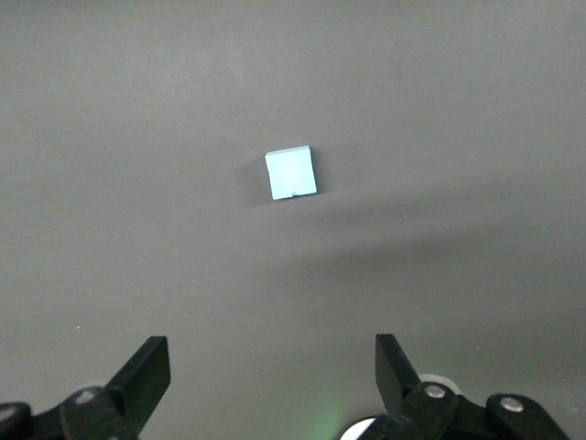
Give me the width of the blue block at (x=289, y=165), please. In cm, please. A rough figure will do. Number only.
6
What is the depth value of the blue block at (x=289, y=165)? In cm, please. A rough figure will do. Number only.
47
